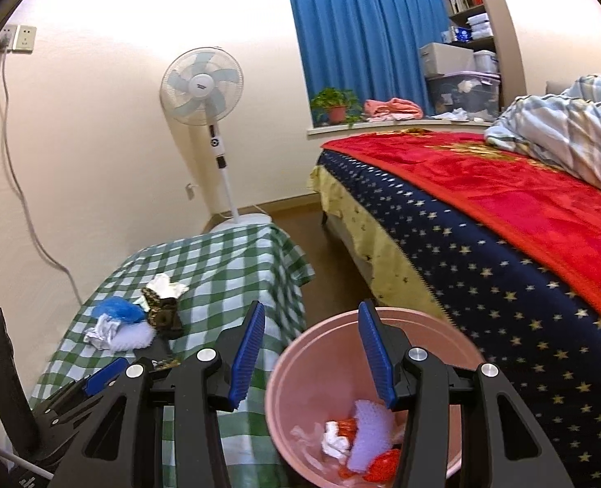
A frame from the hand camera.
Q1. Determine whether pixel [406, 277] or pixel [215, 144] is closer to the camera. Tell me briefly.
A1. Should be pixel [406, 277].

Q2. Next, the distance between pixel [267, 166] and pixel [406, 277]. (in metres) Tell me briefly.
A2. Roughly 1.34 m.

Q3. When you look at this photo, can you tell me which of the two, pixel [474, 121] or pixel [188, 102], is positioned farther away from the camera that took it? Answer in a sentence.
A3. Pixel [474, 121] is more distant.

Q4. How much distance lies between pixel [188, 102] and pixel [215, 144], point to point, in metres? Tell me briefly.
A4. About 0.29 m apart.

Q5. Range to pixel [323, 136], in metres? Answer in a sentence.
A5. I'd say 1.52 m.

Q6. What's the z-distance of pixel [267, 166] from the camera, in metres? Tell me briefly.
A6. 1.55 m.

Q7. For this image, determine the depth of pixel [453, 99]. (in metres) Answer in a sentence.
A7. I'd say 1.65 m.

